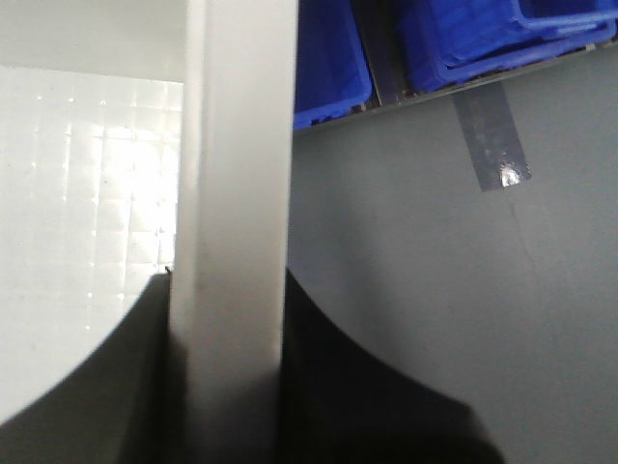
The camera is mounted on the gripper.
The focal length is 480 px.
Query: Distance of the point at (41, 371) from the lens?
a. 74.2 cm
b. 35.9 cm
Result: b
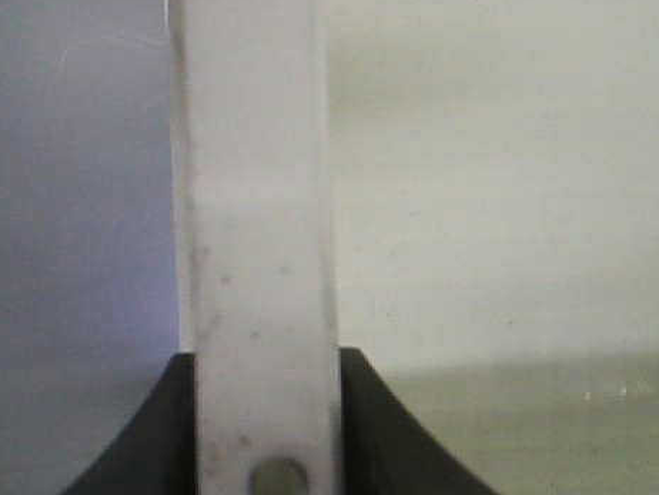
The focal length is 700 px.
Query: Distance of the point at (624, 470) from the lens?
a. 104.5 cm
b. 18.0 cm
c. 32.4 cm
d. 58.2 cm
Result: c
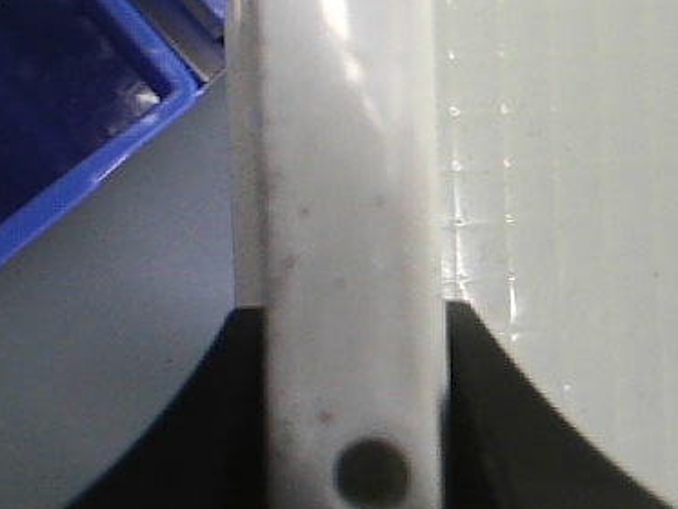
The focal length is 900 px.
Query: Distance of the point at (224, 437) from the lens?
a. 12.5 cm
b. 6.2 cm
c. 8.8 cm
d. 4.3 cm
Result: c
